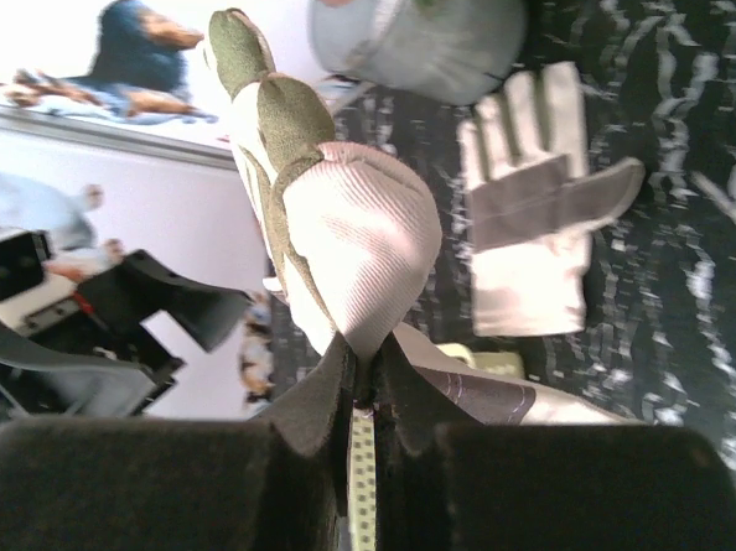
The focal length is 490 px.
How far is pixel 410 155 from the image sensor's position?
0.622 metres

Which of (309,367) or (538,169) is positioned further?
(309,367)

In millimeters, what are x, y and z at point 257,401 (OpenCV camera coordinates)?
(-215, 245, 947)

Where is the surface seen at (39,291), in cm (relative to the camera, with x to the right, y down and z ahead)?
(-22.8, 1.1, 33.8)

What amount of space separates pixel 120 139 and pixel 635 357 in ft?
2.784

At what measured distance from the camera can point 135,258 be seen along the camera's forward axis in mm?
382

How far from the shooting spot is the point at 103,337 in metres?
0.345

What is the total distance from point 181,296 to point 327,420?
321mm

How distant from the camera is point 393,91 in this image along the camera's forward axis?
25.79 inches

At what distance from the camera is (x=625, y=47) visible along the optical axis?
16.03 inches

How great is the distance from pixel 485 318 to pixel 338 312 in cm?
40.1

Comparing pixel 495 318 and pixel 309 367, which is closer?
pixel 495 318

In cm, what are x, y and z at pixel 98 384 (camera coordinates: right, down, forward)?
(-15.0, 6.1, 27.1)

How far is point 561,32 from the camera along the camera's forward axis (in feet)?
1.495

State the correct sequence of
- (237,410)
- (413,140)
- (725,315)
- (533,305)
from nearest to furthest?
(725,315) < (533,305) < (413,140) < (237,410)

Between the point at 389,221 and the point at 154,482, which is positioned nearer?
the point at 154,482

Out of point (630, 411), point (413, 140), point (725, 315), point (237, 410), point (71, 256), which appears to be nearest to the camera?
point (725, 315)

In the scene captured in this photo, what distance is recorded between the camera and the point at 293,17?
0.608 metres

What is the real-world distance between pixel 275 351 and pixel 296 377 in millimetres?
89

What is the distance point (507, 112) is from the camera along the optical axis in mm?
493

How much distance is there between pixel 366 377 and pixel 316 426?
4.5 centimetres

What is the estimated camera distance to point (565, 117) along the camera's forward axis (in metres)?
0.443

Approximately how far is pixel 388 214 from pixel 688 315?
1.148 feet
